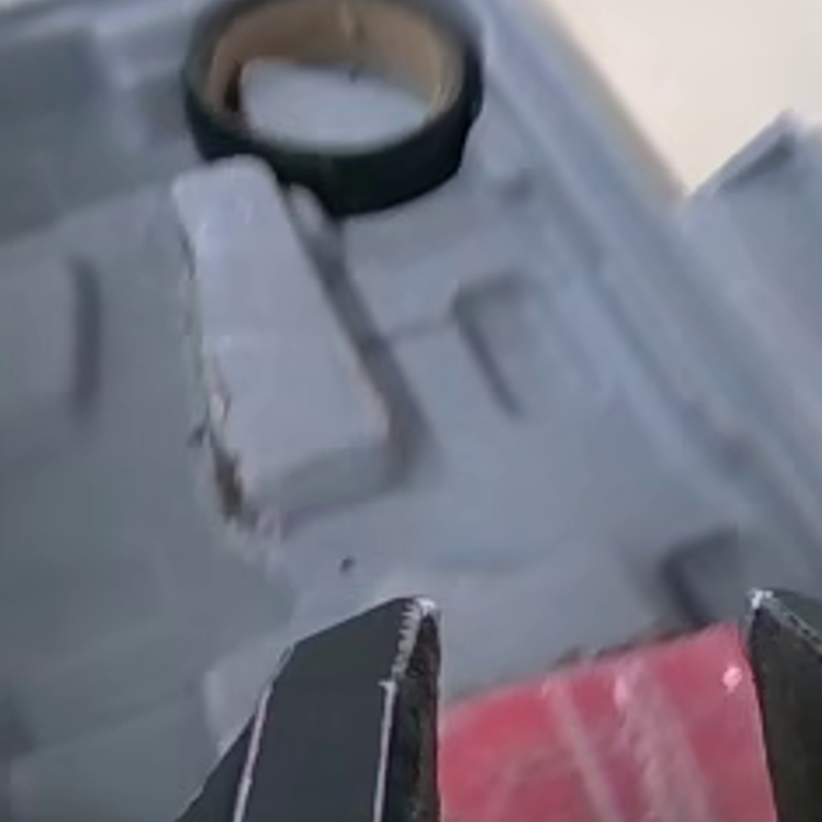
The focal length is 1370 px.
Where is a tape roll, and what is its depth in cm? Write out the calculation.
Location: (369, 33)
Edges: (192, 44), (462, 141)
Apparent size = √((462 − 192)² + (141 − 44)²) = 287 px
Physical size ≈ 4.1 cm
Distance from the camera = focal length × physical size / apparent size = 1370 × 4.1 / 287 = 19.6 cm
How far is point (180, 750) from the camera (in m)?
0.15
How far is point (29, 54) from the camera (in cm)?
19.4
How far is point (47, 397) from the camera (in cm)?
17.0
